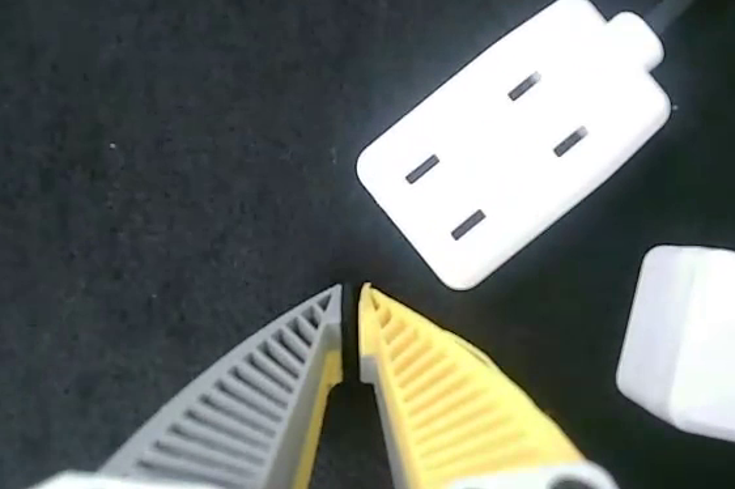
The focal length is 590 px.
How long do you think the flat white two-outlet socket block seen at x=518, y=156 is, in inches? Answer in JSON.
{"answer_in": 2.2}

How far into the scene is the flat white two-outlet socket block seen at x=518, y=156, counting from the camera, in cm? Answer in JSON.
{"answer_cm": 9.7}

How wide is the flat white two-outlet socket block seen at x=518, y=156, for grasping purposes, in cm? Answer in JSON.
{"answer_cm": 2.9}

